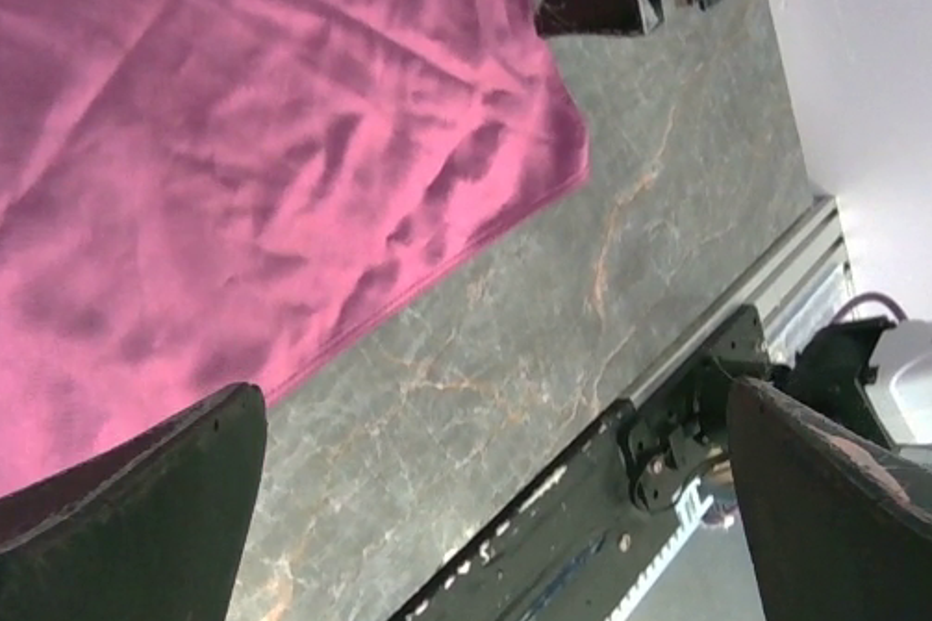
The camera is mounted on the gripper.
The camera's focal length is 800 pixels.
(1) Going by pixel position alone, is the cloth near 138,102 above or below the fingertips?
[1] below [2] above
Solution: [2] above
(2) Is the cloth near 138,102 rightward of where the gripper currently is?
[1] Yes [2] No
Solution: [2] No
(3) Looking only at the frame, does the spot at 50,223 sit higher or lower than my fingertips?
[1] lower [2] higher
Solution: [2] higher
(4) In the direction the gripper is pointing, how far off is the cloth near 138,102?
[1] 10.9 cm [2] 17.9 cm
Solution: [2] 17.9 cm
